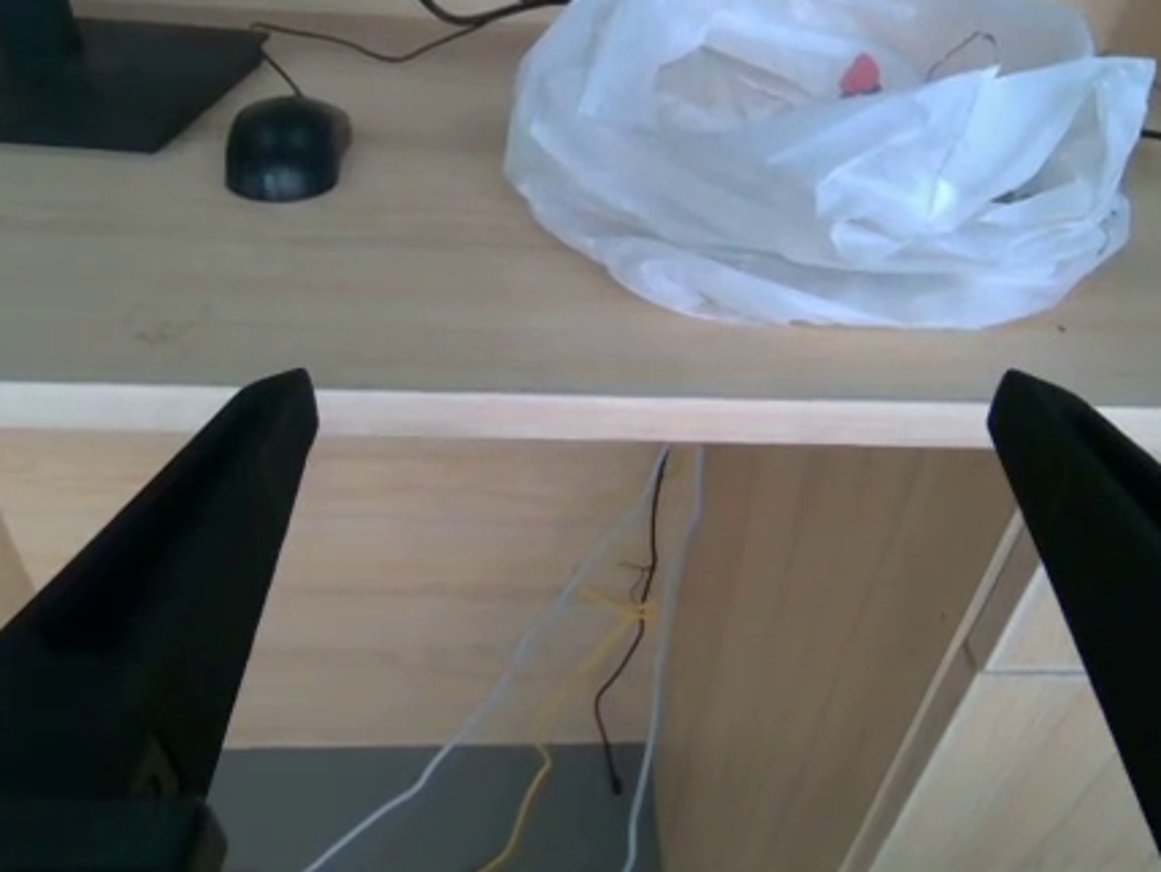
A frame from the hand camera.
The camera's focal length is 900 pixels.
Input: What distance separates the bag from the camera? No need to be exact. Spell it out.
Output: twenty-five centimetres
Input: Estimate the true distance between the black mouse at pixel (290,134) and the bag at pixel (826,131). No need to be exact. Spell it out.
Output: twenty-seven centimetres
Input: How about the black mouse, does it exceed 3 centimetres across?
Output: yes
